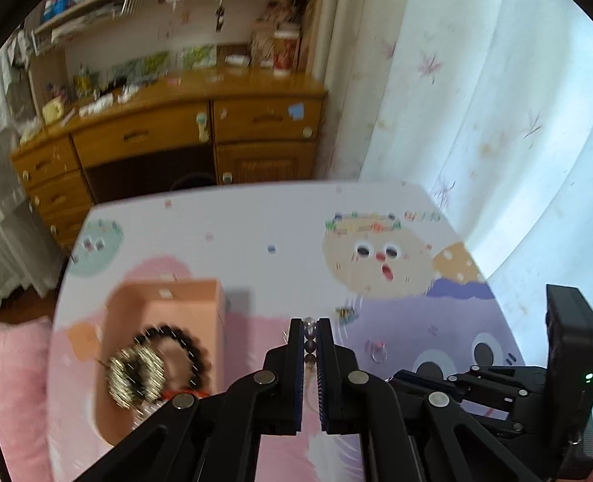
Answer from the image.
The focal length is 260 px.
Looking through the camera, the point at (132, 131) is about 626 mm away.
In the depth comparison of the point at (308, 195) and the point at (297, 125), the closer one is the point at (308, 195).
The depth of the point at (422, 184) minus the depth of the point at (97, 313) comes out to 255 mm.
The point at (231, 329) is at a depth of 265 mm.
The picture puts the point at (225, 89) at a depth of 639 mm.
